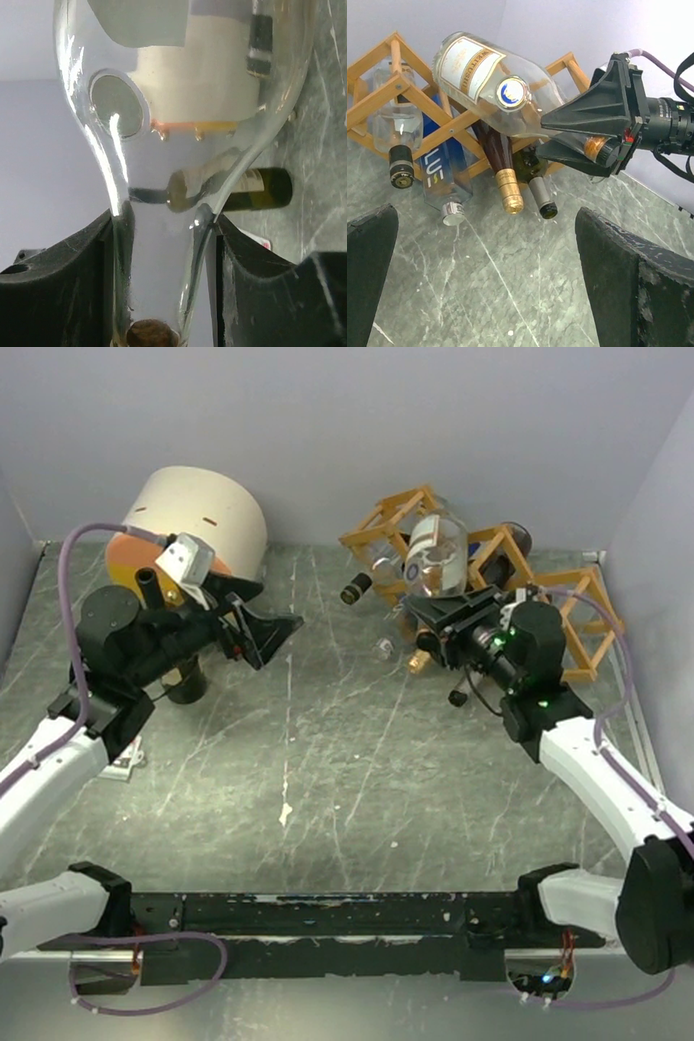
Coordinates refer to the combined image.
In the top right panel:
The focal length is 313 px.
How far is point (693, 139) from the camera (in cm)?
31.5
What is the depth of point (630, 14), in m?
0.64
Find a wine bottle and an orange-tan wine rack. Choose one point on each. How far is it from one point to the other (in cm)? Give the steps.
Wine bottle: at (495, 80), depth ≈ 33.8 cm
Orange-tan wine rack: at (370, 101), depth ≈ 40.1 cm
Gap across the image ≈ 16.2 cm
Depth gap = 40.1 - 33.8 = 6.3 cm
Straight-line distance = √(gap across the image² + depth gap²) = √(16.2² + 6.3²) = 17.4 cm
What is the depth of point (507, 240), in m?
0.54
